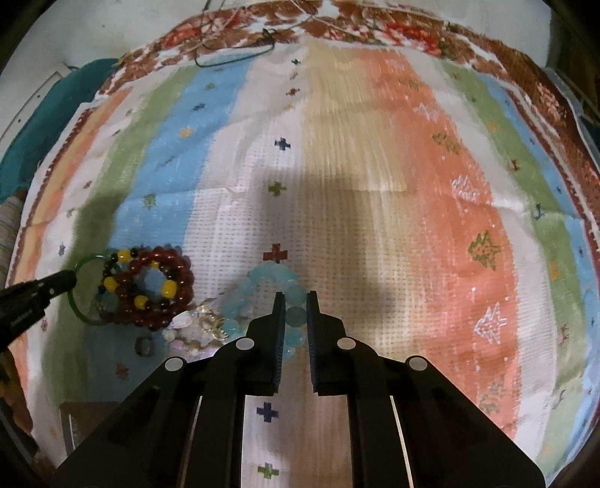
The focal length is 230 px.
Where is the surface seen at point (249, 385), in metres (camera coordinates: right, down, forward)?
(-0.016, 0.045, 0.062)

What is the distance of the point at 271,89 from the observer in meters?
0.269

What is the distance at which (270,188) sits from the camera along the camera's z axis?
0.642ft

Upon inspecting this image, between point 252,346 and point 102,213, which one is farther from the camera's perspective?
point 102,213

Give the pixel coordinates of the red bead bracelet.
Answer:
[158,285]

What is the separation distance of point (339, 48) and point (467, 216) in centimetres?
40.1

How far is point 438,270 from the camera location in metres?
0.159

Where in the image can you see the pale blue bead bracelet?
(270,278)

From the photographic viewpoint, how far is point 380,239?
0.172 m

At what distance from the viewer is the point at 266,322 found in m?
0.092

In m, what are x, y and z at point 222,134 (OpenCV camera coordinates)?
(-0.087, -0.127, 0.232)

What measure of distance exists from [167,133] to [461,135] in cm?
39.9

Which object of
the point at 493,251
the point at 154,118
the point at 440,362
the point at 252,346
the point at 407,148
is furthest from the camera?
the point at 154,118

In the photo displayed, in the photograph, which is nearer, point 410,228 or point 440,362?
point 440,362

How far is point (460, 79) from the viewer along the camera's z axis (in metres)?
0.290

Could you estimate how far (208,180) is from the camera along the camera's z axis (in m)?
0.207

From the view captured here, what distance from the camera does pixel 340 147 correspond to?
0.211 meters

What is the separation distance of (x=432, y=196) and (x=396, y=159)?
5.2 cm

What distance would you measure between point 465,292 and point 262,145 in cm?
23.3
